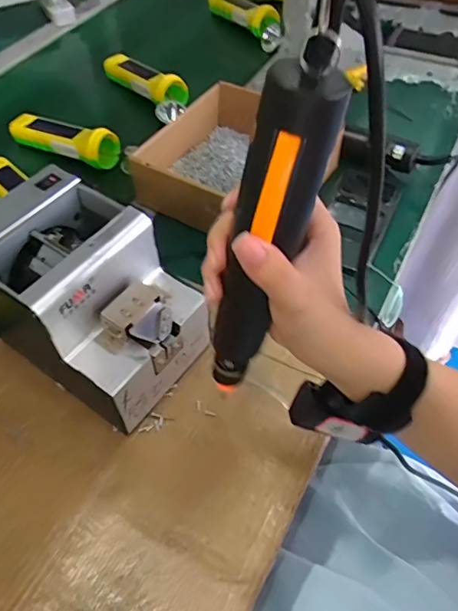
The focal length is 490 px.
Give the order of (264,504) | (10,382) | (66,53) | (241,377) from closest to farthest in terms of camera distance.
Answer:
(241,377) → (264,504) → (10,382) → (66,53)

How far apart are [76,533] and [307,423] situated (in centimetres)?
20.6

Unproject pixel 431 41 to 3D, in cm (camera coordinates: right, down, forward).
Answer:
(34.7, -45.3, 85.8)

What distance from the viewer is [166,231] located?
612mm

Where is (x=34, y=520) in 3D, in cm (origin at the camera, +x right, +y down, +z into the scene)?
(-16.0, 17.8, 39.7)

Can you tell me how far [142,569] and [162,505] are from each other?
4.9cm

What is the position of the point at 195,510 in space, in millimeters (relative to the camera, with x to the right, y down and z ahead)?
(-28, 169, 399)

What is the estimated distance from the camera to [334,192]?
2.019ft

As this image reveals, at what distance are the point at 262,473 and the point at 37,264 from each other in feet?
0.850

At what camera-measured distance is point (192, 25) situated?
1533mm

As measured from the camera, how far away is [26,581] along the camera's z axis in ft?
1.209

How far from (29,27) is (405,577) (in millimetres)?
1085

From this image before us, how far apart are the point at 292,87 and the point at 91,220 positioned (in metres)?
0.301

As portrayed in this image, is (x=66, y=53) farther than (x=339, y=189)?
Yes

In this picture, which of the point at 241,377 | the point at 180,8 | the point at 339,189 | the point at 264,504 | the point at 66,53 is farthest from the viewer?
the point at 180,8

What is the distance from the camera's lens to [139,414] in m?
0.430

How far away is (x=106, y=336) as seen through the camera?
40.8 cm

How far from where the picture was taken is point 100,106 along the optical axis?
113.1 cm

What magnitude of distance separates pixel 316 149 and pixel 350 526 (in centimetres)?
39.2

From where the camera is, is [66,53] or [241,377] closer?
[241,377]

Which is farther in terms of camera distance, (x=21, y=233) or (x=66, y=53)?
(x=66, y=53)

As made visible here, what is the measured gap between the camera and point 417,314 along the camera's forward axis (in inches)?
43.15

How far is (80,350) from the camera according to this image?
1.315 feet
